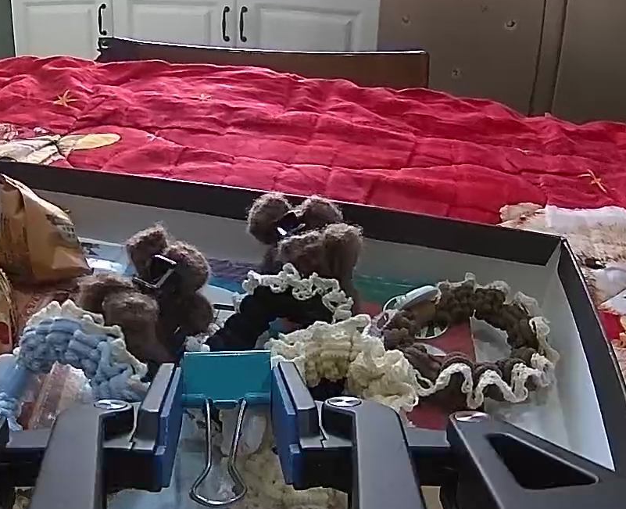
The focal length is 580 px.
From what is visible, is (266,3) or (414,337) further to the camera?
(266,3)

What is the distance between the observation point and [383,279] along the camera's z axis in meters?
0.265

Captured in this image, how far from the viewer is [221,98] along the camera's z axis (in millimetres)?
510

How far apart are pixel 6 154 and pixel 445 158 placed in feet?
1.078

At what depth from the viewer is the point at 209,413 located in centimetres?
17.7

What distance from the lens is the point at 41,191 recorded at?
0.932 ft

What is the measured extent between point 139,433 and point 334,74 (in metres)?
0.698

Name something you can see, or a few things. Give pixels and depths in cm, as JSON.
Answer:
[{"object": "teal metal binder clip", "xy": [227, 374], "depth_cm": 13.0}, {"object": "red quilted bear-print cloth", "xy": [310, 120], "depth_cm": 46.2}]

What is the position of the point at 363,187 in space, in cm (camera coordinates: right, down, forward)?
(3.3, -4.2, 36.8)

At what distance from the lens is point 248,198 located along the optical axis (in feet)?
0.883

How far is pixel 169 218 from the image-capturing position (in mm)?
277

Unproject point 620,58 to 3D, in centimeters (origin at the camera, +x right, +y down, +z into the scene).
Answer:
(75.4, -45.5, 120.8)

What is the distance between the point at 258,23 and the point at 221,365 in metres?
1.742

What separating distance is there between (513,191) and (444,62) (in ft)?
3.371

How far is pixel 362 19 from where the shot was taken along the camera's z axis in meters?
1.637

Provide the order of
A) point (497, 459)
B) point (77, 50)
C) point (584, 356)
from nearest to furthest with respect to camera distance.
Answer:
point (497, 459), point (584, 356), point (77, 50)

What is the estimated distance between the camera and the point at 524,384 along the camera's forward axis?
0.202 m

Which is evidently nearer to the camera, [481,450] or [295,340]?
[481,450]
